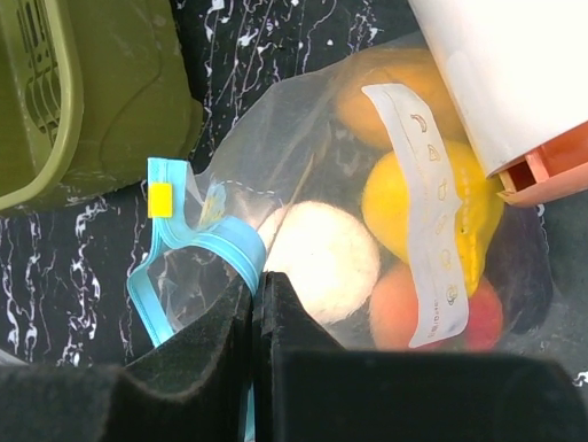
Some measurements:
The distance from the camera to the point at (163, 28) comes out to 16.8 inches.
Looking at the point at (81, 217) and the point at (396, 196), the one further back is the point at (81, 217).
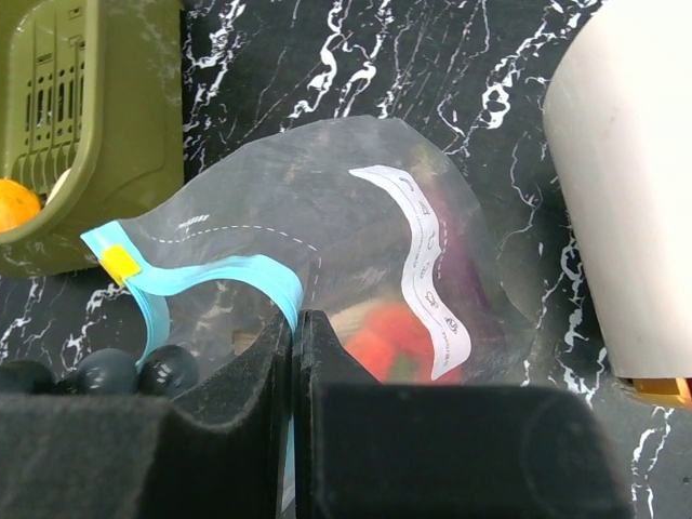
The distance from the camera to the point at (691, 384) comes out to 7.8 inches.
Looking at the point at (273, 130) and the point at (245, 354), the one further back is the point at (273, 130).
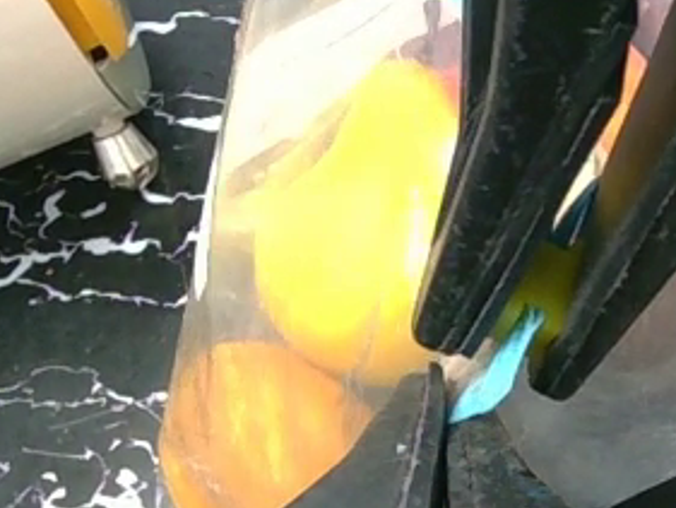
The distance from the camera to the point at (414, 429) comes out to 4.8 inches.
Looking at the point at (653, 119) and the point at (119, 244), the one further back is the point at (119, 244).
